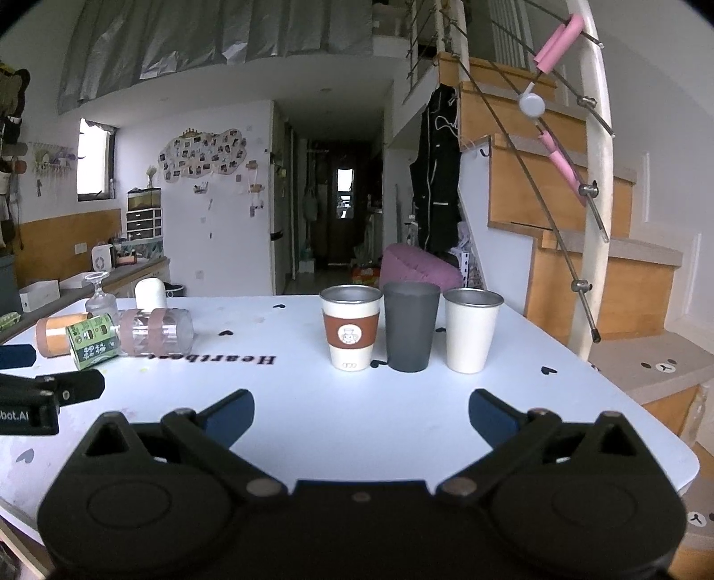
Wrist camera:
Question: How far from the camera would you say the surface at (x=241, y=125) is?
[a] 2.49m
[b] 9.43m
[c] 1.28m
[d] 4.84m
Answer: [a] 2.49m

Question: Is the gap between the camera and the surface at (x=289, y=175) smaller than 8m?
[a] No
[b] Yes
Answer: [b] Yes

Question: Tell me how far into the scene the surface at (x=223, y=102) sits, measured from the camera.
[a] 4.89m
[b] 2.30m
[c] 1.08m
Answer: [b] 2.30m

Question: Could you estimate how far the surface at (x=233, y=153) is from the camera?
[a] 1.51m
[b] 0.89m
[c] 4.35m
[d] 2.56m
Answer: [d] 2.56m

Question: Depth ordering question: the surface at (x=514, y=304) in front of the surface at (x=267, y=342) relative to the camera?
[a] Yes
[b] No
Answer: [b] No

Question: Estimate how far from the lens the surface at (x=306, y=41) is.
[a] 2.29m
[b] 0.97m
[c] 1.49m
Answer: [c] 1.49m

